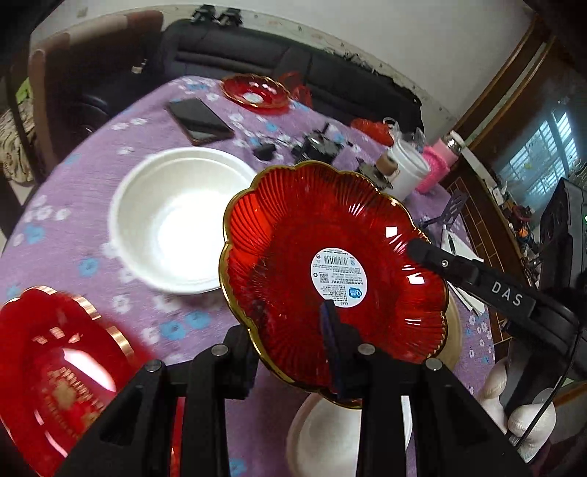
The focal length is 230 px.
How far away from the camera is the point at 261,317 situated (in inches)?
4.49

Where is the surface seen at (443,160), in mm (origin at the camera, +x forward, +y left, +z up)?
(415, -353, 204)

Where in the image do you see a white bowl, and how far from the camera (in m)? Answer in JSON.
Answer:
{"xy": [176, 217], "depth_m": 0.217}

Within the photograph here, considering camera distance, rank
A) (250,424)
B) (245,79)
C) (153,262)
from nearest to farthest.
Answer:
(250,424) → (153,262) → (245,79)

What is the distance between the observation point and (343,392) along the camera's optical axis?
6.8 cm

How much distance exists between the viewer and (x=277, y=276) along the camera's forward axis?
139 mm

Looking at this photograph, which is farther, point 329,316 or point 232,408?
point 232,408

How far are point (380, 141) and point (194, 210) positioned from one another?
983mm

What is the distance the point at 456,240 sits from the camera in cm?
45.9

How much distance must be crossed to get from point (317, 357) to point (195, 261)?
15.1 cm

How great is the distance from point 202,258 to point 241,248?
0.108m

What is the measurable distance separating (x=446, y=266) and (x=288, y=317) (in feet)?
0.385

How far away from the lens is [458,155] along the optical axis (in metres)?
0.403

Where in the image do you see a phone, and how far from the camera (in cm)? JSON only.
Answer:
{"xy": [200, 119], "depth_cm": 32.5}

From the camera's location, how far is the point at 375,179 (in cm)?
33.2

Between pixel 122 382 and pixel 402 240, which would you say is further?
pixel 402 240

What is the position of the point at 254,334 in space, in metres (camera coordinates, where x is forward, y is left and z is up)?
(0.093, 0.017, -0.038)

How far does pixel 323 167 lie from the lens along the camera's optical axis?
0.174 metres

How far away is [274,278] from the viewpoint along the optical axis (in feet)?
0.449

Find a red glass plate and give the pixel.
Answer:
(330, 264)
